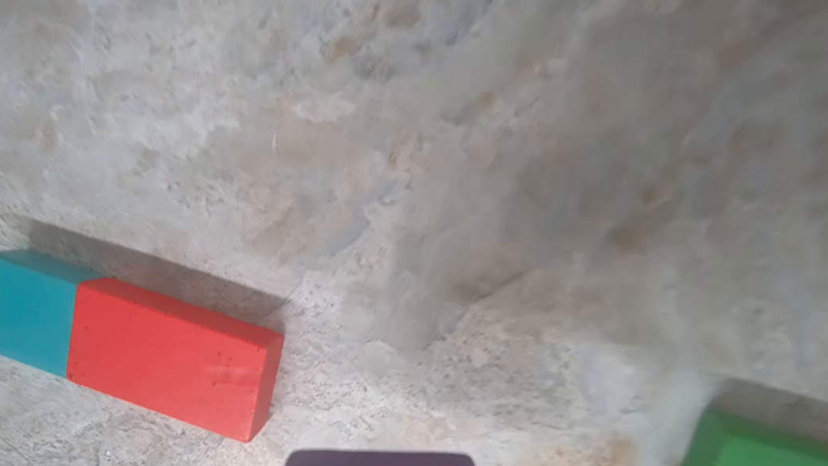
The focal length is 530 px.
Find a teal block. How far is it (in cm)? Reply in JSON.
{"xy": [33, 284], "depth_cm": 16.3}
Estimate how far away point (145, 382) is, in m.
0.162
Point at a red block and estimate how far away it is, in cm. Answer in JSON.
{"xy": [175, 357], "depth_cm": 15.8}
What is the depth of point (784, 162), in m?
0.134
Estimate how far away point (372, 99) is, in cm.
15.1
